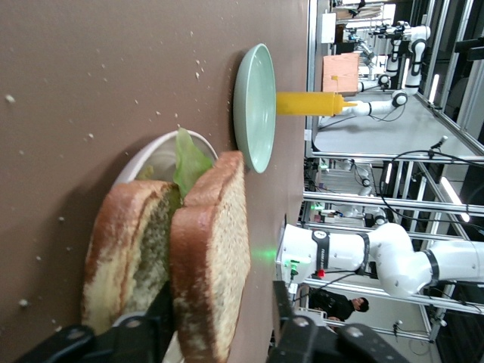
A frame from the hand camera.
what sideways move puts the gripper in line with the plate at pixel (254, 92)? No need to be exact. 26 mm right, more or less.
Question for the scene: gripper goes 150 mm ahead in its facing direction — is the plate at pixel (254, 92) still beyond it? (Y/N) Y.
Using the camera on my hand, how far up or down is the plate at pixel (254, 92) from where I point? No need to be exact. 188 mm up.
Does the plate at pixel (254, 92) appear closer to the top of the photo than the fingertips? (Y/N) Y.
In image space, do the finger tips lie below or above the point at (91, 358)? The finger tips appear above the point at (91, 358) in the picture.
